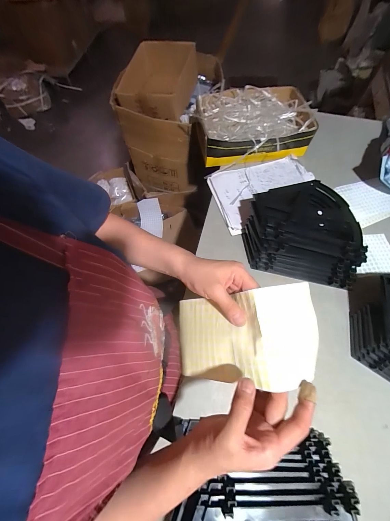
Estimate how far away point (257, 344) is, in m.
0.30
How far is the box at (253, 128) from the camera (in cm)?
72.6
